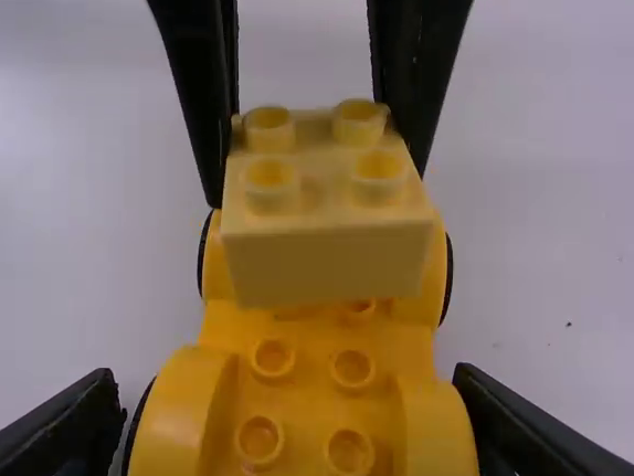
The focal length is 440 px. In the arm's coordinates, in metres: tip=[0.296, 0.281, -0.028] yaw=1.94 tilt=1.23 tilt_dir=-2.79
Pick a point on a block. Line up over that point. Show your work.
Block: pixel (330, 220)
Where the gripper would land: (284, 390)
Offset right in the image ≈ 0.006 m
Offset up in the image ≈ 0.007 m
Image right, in the arm's axes = (cos(yaw), sin(yaw)) = (cos(1.94), sin(1.94)) = (-0.361, 0.933)
Image up, in the arm's axes = (-sin(yaw), cos(yaw)) = (-0.933, -0.361)
Move = offset right · image right + offset up · image up = 0.006 · (-0.361, 0.933) + 0.007 · (-0.933, -0.361) = (-0.009, 0.003) m
New position = tip + move = (0.296, 0.281) + (-0.009, 0.003) = (0.287, 0.284) m
Length of the move = √((-0.009)² + 0.003²) = 0.009 m
Lined up already (within 0.02 m)? 0.009 < 0.02, so yes
